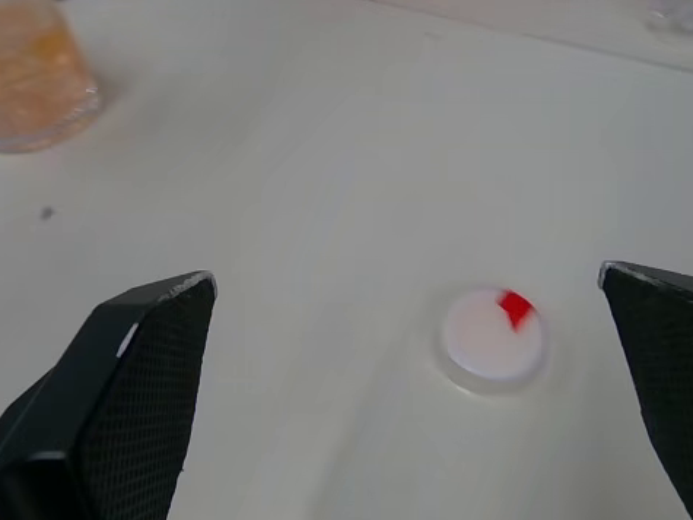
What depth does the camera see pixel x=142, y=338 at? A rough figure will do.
Approximately 71 mm

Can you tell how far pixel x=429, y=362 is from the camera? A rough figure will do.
Approximately 198 mm

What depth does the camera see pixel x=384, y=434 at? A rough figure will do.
Approximately 183 mm

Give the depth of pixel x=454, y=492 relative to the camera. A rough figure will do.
Approximately 168 mm

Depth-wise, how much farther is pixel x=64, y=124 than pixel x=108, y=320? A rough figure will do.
Approximately 217 mm

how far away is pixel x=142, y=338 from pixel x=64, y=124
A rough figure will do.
Approximately 260 mm

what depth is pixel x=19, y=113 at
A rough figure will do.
Approximately 271 mm

